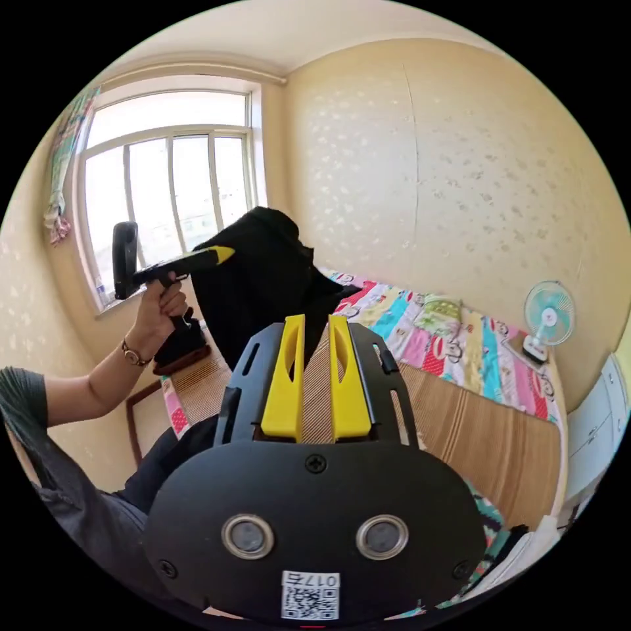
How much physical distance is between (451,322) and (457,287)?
358 millimetres

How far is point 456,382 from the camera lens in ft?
2.086

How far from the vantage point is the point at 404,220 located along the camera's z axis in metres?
1.153

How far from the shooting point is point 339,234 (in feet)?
5.275

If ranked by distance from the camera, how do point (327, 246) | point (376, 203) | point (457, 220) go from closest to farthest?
point (457, 220) → point (376, 203) → point (327, 246)

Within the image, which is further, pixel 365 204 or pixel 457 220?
pixel 365 204

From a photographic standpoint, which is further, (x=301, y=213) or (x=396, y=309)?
(x=301, y=213)

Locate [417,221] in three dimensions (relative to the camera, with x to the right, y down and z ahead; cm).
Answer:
(72.2, -72.3, 108.9)

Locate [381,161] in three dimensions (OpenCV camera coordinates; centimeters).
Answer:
(49.4, -122.6, 103.6)

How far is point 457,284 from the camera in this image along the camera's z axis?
3.517ft

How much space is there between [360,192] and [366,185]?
81mm

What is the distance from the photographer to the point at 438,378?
668 mm

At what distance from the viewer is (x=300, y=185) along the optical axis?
163.4 centimetres

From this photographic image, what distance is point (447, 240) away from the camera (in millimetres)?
1004

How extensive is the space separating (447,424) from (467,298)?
3.234 ft

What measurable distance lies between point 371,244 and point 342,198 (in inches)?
19.65

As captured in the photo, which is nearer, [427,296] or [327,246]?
[427,296]

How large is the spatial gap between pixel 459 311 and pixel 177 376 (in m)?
1.666

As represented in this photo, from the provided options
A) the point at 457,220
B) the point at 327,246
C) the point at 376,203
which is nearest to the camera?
the point at 457,220

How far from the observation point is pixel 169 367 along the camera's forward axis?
0.735m

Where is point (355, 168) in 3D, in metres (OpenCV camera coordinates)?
(0.321, -1.276, 1.200)

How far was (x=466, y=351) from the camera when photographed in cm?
76.7

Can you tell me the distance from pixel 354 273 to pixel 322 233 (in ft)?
1.757
